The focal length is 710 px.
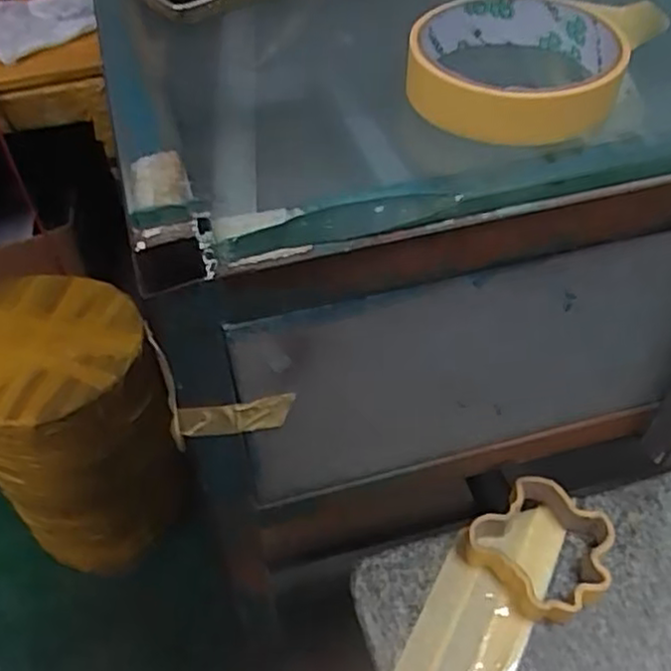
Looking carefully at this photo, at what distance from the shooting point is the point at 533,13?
1.030 ft

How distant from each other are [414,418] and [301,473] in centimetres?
6.1

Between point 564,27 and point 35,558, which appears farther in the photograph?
point 35,558

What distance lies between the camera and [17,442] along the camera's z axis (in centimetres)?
70.7

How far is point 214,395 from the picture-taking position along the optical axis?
28.3 cm

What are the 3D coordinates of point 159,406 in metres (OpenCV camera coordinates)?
(-0.198, 0.080, 0.789)

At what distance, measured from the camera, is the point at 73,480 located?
78.0 centimetres

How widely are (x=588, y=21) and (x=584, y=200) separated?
0.09 m

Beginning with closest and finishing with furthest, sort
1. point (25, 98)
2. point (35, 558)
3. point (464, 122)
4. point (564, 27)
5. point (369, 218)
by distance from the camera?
point (369, 218), point (464, 122), point (564, 27), point (25, 98), point (35, 558)

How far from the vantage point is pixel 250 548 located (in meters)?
0.39

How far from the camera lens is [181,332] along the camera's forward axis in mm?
254

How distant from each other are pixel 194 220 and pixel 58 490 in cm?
62.5

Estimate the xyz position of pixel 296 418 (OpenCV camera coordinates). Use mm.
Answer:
(-17, 37, 314)

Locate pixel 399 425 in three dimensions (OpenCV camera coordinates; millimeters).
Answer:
(31, 44, 344)

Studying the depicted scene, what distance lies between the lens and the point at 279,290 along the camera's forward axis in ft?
0.83

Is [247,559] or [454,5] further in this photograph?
[247,559]

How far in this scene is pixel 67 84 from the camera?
27.81 inches

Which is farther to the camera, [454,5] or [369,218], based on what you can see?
[454,5]

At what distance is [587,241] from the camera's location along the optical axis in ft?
0.93

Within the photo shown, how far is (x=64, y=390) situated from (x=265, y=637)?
0.42 metres

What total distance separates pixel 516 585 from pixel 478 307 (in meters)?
0.18

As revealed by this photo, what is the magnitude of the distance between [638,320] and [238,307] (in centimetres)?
19.6

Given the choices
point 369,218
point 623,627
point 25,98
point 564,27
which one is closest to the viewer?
point 369,218
